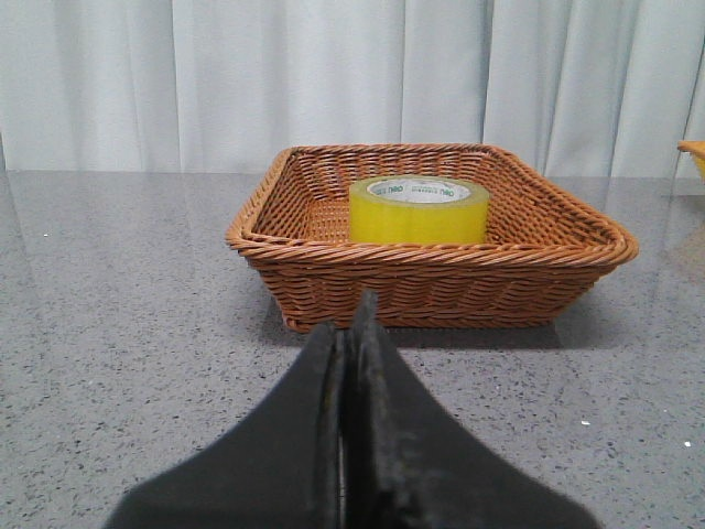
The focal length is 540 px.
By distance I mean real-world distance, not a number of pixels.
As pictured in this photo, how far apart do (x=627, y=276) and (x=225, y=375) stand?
12.77 inches

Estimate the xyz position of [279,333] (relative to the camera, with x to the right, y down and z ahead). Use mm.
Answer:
(-47, 59, 340)

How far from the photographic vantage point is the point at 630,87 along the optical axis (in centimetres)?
75.2

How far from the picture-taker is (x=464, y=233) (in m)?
0.394

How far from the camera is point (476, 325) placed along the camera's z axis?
0.342 metres

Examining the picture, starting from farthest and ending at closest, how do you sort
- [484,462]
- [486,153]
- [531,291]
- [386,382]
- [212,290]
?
[486,153], [212,290], [531,291], [386,382], [484,462]

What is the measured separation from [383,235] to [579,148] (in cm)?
50.4

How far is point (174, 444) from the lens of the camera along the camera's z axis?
24.5 cm

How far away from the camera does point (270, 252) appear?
0.957ft

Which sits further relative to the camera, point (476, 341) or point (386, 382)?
point (476, 341)

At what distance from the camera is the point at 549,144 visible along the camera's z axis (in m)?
0.775

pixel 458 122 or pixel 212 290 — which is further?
pixel 458 122

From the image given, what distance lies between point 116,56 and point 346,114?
1.040 ft

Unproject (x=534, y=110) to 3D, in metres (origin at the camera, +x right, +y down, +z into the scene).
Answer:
(0.251, -0.179, 0.753)

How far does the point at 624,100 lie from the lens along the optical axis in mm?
760

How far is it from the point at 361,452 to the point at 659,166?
837mm

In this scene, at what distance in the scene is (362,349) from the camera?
0.342ft

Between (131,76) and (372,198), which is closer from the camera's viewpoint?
(372,198)

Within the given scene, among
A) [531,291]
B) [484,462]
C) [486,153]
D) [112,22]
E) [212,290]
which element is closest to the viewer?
[484,462]

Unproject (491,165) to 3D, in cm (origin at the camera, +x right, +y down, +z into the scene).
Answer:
(14.6, -7.8, 57.1)

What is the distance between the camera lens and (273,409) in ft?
0.269

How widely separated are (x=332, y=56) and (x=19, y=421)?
1.934 feet
